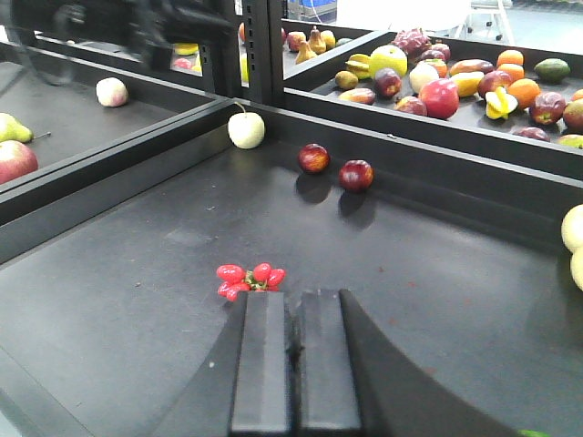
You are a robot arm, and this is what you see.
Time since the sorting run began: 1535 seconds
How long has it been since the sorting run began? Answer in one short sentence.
It has been 1535 seconds since the sorting run began.
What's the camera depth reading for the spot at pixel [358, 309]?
Looking through the camera, the spot at pixel [358, 309] is about 4.4 inches away.
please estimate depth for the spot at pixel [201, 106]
The spot at pixel [201, 106] lies at roughly 40.5 inches from the camera.
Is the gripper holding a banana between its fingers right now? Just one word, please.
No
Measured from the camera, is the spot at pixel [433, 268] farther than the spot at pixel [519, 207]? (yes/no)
no
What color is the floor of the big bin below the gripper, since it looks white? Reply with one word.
Black
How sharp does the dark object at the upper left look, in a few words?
Blurry and out of focus
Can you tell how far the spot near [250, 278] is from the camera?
In this image, the depth of the spot near [250, 278] is roughly 23.4 inches.
